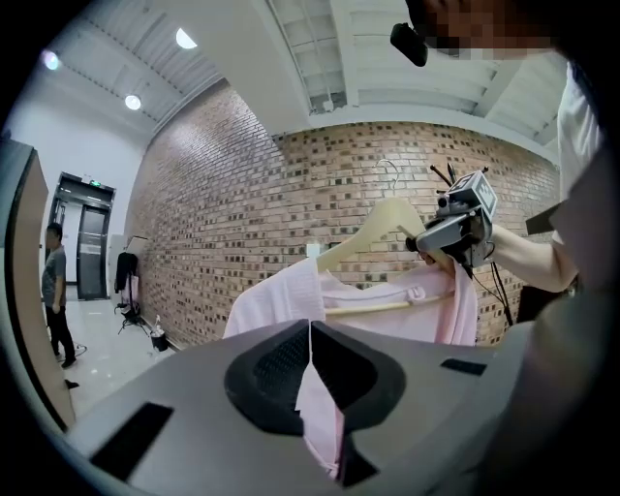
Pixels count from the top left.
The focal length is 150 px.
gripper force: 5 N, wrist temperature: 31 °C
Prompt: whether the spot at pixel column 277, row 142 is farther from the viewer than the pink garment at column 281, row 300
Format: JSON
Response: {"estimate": true}

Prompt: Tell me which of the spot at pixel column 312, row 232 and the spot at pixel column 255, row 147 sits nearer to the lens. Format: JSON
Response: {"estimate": "spot at pixel column 312, row 232"}

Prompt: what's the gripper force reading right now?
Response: 5 N

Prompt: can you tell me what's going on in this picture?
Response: a gripper is pinching part of a pink garment on a hanger while someone wearing a device on their hand holds the hanger, with a brick wall behind and another person standing off to the left.

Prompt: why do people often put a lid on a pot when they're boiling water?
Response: it keeps the heat in so the water boils faster.

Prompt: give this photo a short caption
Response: handling a pink top on a hanger

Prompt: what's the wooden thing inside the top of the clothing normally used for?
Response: hanging up clothes

